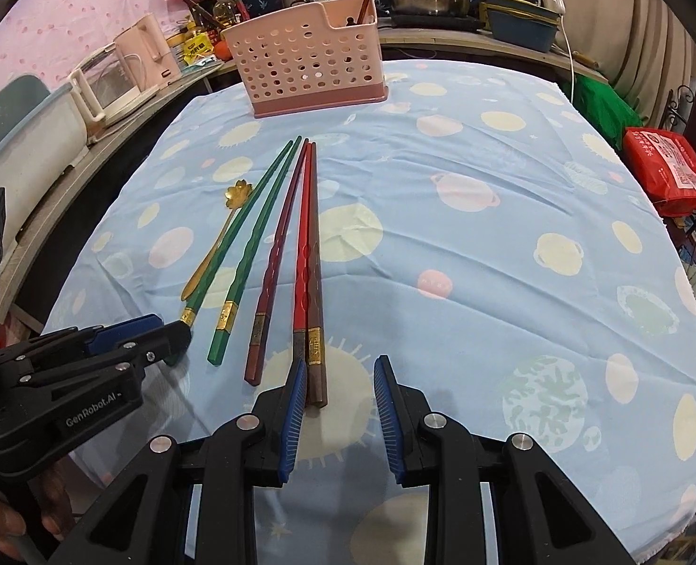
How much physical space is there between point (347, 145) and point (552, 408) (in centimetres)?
25.9

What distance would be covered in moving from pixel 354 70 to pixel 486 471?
376 millimetres

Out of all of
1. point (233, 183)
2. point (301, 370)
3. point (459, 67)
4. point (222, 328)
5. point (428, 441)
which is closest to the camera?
point (428, 441)

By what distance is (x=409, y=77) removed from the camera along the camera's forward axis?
356 millimetres

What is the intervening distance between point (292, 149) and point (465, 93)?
0.243 m

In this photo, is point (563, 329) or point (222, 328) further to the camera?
point (222, 328)

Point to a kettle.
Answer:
(144, 49)

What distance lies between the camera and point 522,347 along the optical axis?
128mm

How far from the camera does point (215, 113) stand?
0.415 m

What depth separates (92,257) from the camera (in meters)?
0.249

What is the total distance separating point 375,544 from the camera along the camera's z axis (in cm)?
8.8

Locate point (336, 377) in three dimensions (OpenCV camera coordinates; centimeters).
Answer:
(-0.5, 4.6, 13.7)

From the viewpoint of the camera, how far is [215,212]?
0.760ft

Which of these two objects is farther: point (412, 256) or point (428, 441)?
point (412, 256)

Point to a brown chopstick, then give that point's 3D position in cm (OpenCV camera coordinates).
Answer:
(314, 280), at (-1.9, -0.1, 16.8)

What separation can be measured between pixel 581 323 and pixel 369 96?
32.9 centimetres

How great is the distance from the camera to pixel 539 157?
0.209m

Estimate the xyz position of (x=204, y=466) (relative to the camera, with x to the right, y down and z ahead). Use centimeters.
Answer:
(-3.5, 4.5, 5.4)

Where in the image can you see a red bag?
(664, 166)

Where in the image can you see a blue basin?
(522, 20)

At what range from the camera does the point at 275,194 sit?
0.227 m
